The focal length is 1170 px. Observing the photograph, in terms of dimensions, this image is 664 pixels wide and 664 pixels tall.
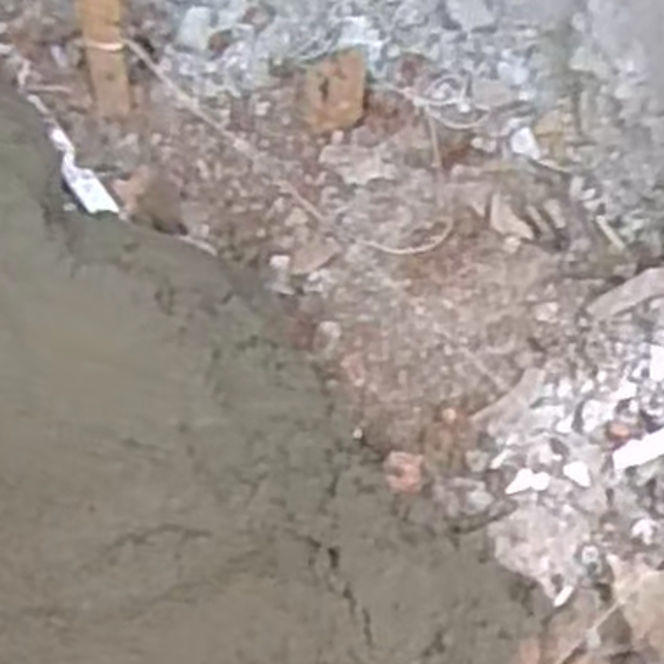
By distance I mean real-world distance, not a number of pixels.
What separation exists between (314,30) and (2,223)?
270 millimetres

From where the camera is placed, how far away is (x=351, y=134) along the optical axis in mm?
796

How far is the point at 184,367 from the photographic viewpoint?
25.82 inches

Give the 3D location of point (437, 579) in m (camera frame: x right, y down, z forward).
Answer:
(0.054, 0.127, 0.593)

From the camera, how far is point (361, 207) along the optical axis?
749 mm

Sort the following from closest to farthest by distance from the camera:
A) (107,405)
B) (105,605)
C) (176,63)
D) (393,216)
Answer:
(105,605) < (107,405) < (393,216) < (176,63)

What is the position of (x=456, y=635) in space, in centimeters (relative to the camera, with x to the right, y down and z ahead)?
(6.4, 15.5, 58.8)

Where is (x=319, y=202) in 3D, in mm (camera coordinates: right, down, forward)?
(-8, -82, 758)

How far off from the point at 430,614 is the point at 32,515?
0.22 metres

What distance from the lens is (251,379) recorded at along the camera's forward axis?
660 mm

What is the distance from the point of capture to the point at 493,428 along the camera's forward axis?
2.208 feet

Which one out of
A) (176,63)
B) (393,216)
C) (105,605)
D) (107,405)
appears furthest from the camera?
(176,63)

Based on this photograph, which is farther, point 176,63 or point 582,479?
point 176,63

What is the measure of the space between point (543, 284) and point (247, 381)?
201 mm

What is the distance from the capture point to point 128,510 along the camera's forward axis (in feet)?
2.01

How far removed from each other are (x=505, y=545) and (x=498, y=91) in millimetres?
319

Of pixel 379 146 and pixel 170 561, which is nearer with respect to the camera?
pixel 170 561

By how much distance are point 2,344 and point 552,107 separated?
387 millimetres

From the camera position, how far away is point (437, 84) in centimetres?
80.4

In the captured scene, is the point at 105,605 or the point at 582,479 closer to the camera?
the point at 105,605

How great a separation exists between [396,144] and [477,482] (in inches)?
9.71

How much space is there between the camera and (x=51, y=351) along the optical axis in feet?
2.18

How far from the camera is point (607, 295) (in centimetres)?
72.7
